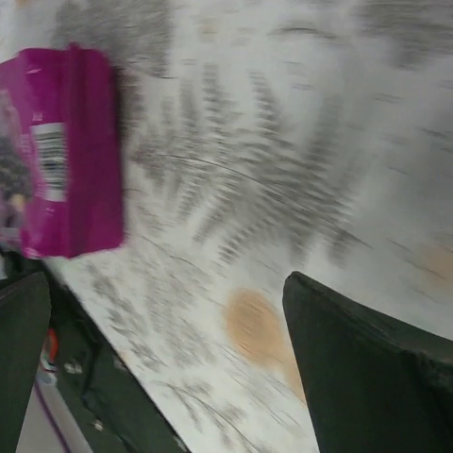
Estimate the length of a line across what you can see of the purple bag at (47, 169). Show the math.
True size ≈ 12.3 cm
Edges: (37, 49), (55, 256)
Size in the image = √((55 − 37)² + (256 − 49)²) = 208 px
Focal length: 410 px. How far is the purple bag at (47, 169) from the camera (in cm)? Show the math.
Depth = focal length × true size ÷ size in the image = 410 × 12.3 ÷ 208 = 24.2 cm
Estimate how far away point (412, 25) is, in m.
0.140
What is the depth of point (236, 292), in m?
0.219
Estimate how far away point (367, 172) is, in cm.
15.9
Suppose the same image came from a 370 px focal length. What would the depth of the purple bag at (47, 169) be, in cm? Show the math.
Depth = focal length × true size ÷ size in the image = 370 × 12.3 ÷ 208 = 21.9 cm
